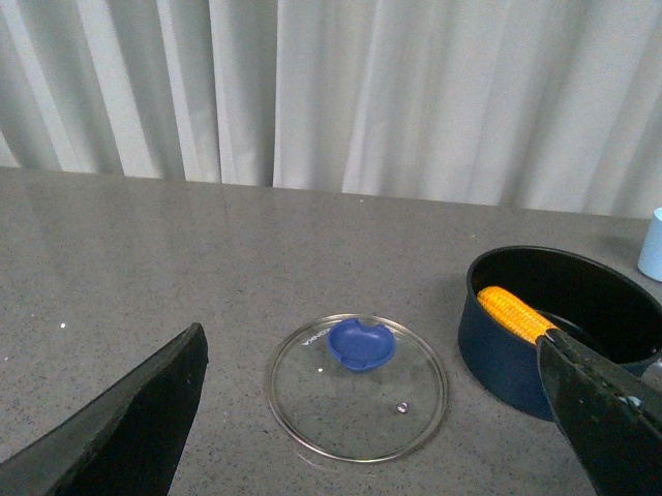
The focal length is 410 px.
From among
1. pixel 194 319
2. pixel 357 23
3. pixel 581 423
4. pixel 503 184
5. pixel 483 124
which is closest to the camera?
pixel 581 423

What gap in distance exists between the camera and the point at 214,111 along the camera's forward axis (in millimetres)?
713

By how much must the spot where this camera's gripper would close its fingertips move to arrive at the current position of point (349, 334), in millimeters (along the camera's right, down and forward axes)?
(8, 51, 273)

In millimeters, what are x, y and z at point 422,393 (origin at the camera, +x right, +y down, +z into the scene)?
(85, 128, 380)

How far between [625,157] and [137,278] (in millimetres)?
768

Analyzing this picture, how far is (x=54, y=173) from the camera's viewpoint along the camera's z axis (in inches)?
32.72

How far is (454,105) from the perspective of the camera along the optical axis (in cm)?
64.1

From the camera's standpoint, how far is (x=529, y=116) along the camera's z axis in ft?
2.142

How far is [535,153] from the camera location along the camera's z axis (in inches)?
26.99

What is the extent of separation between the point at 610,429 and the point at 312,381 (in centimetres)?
33.0

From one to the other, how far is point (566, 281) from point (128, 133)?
0.728 metres

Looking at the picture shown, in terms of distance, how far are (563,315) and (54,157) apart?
937 millimetres

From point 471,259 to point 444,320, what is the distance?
0.475 feet

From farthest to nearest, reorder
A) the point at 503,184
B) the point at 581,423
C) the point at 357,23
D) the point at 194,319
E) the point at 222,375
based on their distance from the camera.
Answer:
the point at 503,184
the point at 357,23
the point at 194,319
the point at 222,375
the point at 581,423

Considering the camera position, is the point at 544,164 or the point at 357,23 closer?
the point at 357,23

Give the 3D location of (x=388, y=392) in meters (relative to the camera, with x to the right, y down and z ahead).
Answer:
(0.054, 0.127, 0.380)

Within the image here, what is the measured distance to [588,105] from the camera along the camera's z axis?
61.2cm

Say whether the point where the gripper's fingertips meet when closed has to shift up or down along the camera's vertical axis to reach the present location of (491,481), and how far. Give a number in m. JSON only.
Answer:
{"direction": "down", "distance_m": 0.151}

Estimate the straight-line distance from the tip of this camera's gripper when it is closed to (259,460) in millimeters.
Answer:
268

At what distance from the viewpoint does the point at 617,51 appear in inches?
22.29

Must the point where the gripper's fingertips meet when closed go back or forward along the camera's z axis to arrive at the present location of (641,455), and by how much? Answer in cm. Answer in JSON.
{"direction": "back", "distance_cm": 3.1}

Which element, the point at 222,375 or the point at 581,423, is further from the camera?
the point at 222,375

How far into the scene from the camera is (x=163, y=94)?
28.09 inches

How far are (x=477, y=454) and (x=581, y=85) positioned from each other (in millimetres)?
549

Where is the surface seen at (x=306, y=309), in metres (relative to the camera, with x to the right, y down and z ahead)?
(-0.027, 0.064, 0.478)

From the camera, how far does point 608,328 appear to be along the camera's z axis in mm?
415

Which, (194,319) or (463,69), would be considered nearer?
(194,319)
